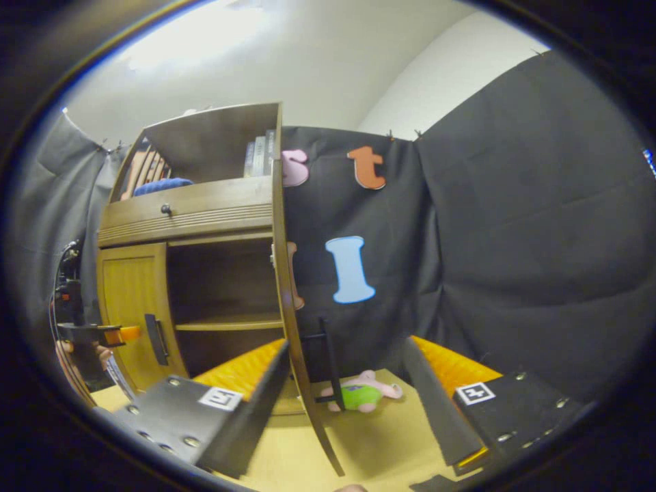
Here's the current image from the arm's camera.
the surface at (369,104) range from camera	1925mm
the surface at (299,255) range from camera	856mm
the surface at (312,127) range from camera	1051mm
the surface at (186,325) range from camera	401mm
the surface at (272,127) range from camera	750mm
